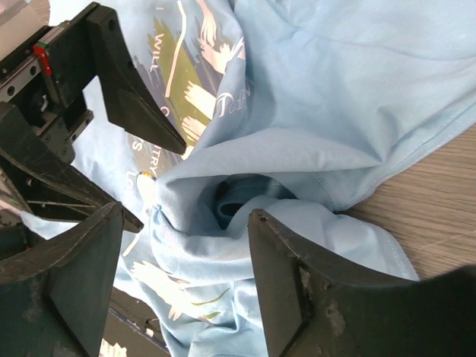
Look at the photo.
Does reaching the blue fabric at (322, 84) mean moving the hand left or right?
a) left
b) right
b)
Is the blue fabric still farther away than 10 cm along the line the tool tip is pointing?
a) Yes
b) No
a)
